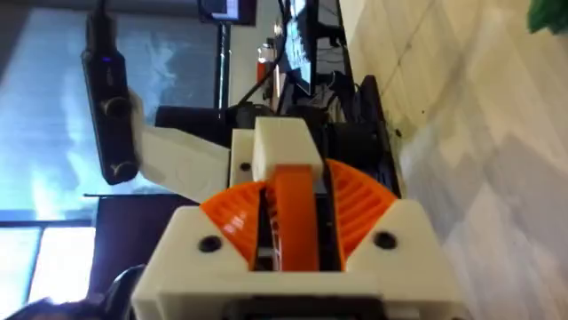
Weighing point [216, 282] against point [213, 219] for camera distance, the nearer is point [216, 282].
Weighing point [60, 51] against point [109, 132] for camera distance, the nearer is point [109, 132].
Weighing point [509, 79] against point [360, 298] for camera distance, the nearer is point [360, 298].
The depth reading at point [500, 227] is 24.1 cm.
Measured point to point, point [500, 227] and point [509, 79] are 10.9 cm apart.
